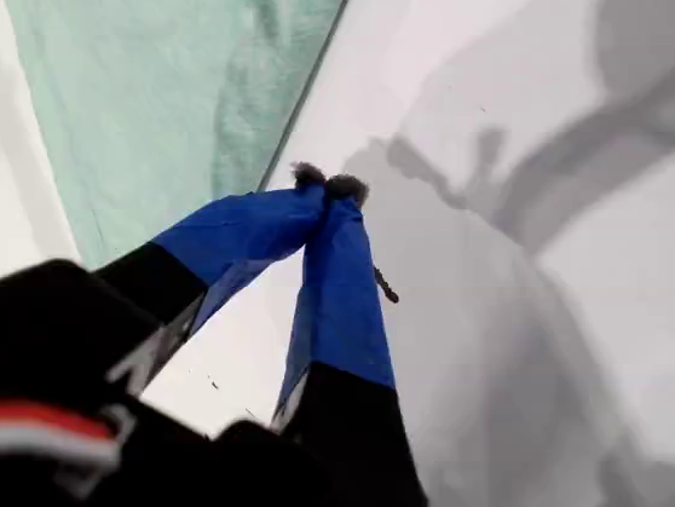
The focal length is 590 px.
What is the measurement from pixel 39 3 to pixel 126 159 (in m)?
0.149

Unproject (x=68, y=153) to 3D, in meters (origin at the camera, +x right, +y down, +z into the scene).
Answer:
(-0.179, -0.067, 0.391)

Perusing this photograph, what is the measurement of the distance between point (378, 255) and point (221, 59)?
12.7 centimetres

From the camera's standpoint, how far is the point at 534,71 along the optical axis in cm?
19.6

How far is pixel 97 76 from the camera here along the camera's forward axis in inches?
14.15

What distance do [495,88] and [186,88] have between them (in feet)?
0.553

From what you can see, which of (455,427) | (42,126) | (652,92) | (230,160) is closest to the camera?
(652,92)

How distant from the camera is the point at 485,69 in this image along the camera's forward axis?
0.674 ft

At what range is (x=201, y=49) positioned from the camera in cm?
29.5

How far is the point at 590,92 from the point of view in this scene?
186 millimetres

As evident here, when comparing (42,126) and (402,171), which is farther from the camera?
(42,126)

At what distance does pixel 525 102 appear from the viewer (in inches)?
7.80

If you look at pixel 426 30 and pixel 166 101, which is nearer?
pixel 426 30

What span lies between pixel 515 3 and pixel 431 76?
0.036 m

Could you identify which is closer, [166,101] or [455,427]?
[455,427]

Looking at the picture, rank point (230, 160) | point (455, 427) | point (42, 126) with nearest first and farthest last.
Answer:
point (455, 427)
point (230, 160)
point (42, 126)

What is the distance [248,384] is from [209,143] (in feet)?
0.402

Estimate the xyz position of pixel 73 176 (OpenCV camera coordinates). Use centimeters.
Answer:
(-17.5, -5.1, 38.8)

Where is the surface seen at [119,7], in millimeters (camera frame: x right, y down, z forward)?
(-125, -141, 337)

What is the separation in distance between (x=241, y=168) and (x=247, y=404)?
11.7 cm

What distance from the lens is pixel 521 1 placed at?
0.196 meters

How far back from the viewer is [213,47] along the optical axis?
0.945 feet

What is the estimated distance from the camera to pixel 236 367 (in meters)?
0.300
